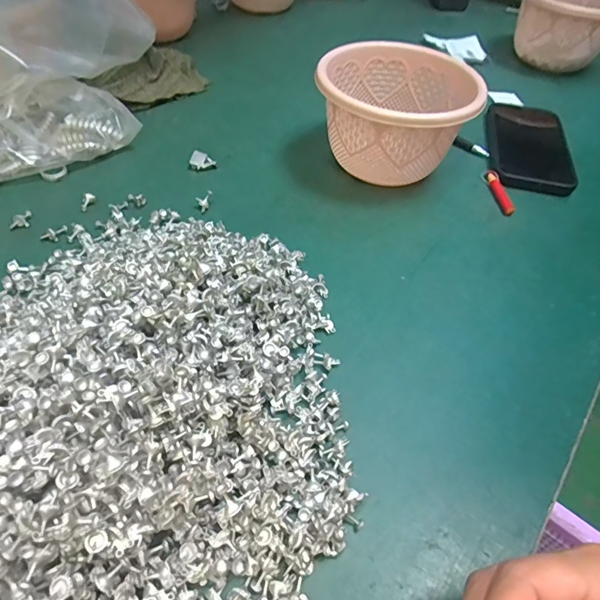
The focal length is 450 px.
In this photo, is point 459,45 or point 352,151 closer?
point 352,151

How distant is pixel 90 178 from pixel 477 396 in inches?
14.55

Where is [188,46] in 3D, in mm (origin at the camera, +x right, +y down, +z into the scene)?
(-149, -338, 606)

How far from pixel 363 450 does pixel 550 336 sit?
175mm

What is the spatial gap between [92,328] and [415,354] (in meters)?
0.207

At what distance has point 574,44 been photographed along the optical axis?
56.8 centimetres

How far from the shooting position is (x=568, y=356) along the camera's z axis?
32.8 centimetres

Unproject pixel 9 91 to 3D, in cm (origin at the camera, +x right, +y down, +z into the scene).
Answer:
(-24.6, -17.7, 38.5)

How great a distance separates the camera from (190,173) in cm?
42.5

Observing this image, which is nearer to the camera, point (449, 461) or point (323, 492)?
point (323, 492)

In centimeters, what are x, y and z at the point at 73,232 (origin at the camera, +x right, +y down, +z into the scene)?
(-17.9, -5.3, 35.9)

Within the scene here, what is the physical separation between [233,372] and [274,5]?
0.633 m

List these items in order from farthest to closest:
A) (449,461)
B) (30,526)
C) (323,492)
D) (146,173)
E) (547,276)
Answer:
(146,173)
(547,276)
(449,461)
(323,492)
(30,526)

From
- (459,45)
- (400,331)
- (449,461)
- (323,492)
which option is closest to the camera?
(323,492)

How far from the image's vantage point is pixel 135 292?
26.0 cm

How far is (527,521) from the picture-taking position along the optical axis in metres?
0.248

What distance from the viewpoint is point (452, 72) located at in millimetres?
420

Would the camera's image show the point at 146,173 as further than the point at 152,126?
No

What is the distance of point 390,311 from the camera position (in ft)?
1.121

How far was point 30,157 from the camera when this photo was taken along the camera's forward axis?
0.400m

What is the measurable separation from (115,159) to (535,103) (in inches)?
19.31

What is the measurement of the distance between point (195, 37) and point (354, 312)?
50.6 cm

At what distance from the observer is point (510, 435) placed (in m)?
0.284
